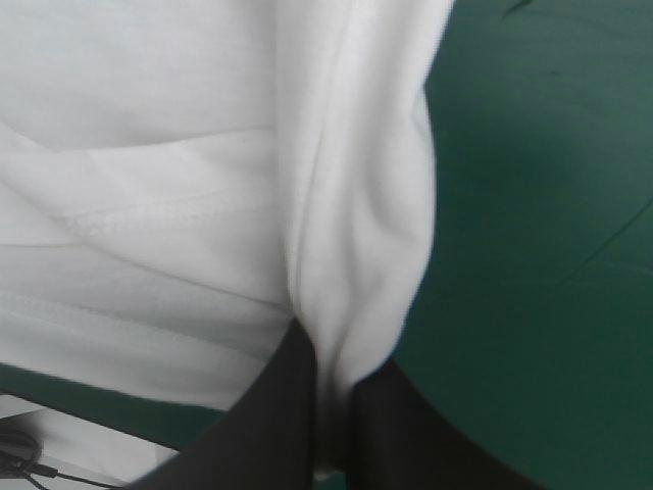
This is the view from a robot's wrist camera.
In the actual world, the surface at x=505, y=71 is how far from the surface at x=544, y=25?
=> ~1.2 centimeters
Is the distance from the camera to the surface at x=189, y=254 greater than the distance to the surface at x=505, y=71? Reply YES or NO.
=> YES
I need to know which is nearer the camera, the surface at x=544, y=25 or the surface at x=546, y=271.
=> the surface at x=544, y=25
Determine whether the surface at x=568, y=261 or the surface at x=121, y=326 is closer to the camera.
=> the surface at x=568, y=261
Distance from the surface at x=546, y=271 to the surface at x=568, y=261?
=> ~0.6 centimeters
